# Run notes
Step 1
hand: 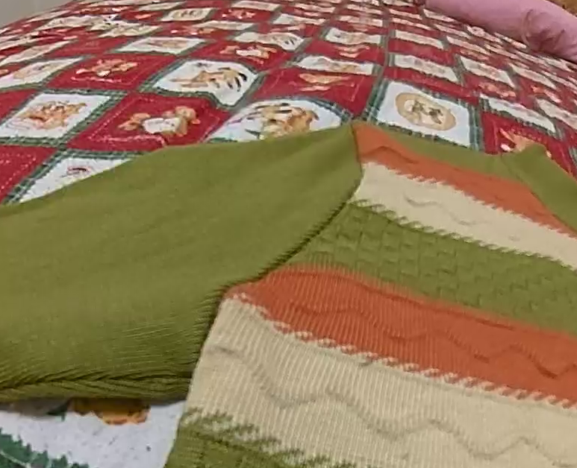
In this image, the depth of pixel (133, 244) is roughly fifteen centimetres.
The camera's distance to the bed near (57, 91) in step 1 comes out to twenty-nine centimetres.
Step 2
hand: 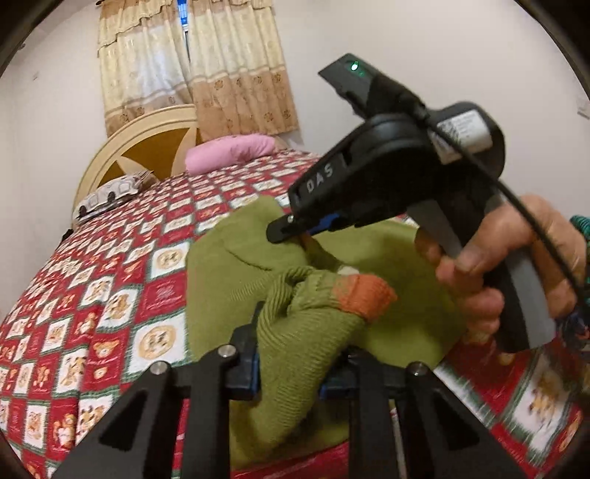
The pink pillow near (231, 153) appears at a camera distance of one hundred thirteen centimetres.
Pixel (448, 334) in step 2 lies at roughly fourteen centimetres from the camera.
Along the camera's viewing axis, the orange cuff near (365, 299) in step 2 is eight centimetres out.
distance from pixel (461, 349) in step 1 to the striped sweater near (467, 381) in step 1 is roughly one centimetre
